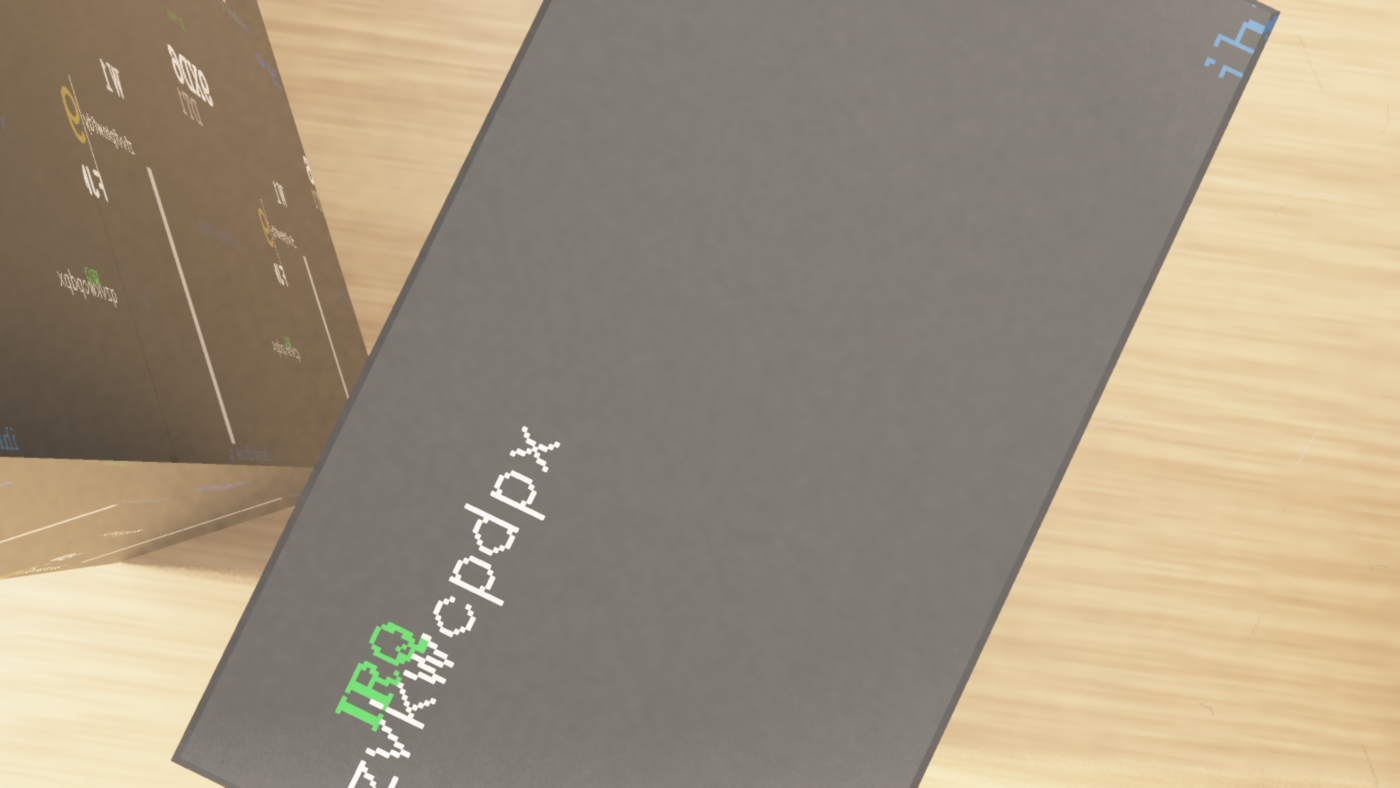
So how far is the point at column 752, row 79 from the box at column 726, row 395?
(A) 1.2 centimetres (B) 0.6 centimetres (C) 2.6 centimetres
C
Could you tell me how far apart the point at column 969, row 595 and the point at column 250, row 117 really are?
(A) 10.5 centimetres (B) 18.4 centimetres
B
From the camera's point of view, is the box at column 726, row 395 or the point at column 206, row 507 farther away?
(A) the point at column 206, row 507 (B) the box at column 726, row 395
A
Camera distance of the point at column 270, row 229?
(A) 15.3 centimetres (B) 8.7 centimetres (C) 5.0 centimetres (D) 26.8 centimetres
D
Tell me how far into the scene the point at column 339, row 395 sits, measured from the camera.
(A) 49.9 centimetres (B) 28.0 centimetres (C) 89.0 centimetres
B
